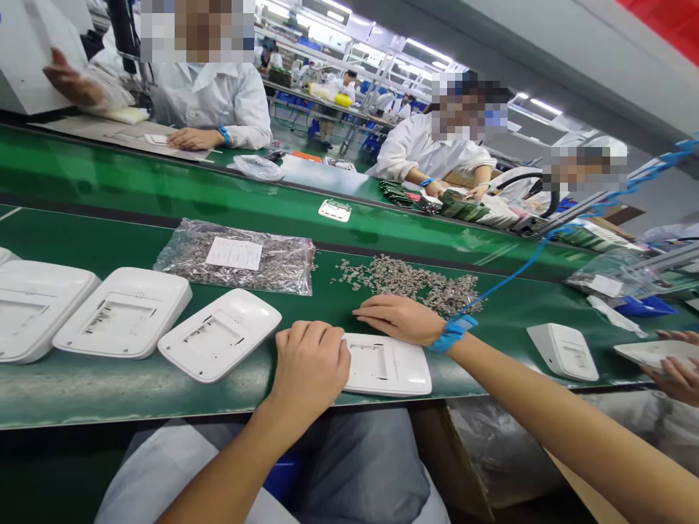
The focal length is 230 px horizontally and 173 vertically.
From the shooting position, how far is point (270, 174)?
2.123ft

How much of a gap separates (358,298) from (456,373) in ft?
0.713

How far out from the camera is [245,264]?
360mm

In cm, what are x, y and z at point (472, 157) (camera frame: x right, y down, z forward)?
(56.8, -65.3, 117.1)

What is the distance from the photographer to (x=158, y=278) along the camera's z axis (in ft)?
0.855

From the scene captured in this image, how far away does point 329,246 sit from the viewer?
1.830 ft

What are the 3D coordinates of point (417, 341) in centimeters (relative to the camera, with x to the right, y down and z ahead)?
(9.1, 14.6, 33.0)

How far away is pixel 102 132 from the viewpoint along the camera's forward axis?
0.526m

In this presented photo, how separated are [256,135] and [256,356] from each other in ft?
3.183

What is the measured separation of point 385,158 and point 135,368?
3.839ft

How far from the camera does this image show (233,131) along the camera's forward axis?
73.5 centimetres

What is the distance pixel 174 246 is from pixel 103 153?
0.662 m

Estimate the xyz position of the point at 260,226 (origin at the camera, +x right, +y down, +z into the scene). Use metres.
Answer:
(-0.509, -0.262, 1.237)

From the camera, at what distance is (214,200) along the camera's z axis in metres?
1.105

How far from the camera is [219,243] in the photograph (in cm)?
35.8

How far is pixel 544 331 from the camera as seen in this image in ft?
1.843

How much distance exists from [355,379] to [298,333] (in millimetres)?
120
